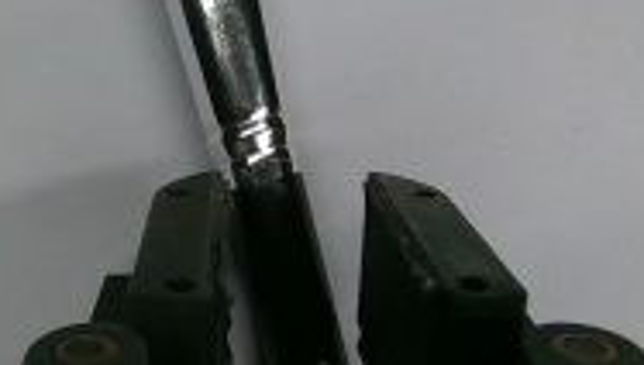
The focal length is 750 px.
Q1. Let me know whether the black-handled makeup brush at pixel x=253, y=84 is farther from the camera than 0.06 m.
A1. Yep

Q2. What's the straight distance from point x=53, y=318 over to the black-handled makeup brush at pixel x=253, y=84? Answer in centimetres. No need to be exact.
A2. 4

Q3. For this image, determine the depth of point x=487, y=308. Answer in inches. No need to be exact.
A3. 3

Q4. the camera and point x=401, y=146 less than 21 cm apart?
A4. Yep

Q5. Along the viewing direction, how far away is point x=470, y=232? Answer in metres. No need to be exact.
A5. 0.08

